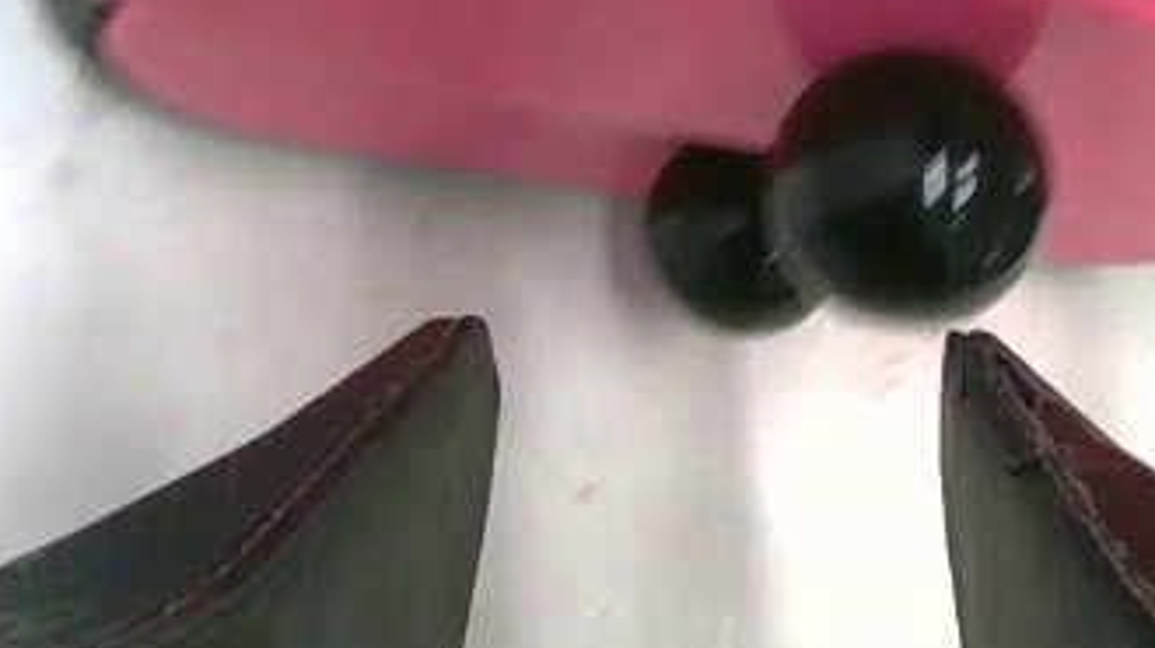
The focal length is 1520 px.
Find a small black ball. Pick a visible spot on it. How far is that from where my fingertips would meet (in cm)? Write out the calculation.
Where the fingertips would meet: at (712, 359), depth ≈ 14.9 cm
Small black ball: at (911, 183), depth ≈ 16.2 cm
Forward = object depth - fingertip depth = 16.2 - 14.9 = 1.3 cm
Right of the fingertips ≈ 2.1 cm
Down from the fingertips ≈ -1.7 cm
Straight-line distance = √(forward² + right² + down²) = √(1.3² + 2.1² + (-1.7)²) = 3.0 cm
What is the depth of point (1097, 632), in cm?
7.9
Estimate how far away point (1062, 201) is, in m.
0.209
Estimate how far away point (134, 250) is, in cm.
22.4
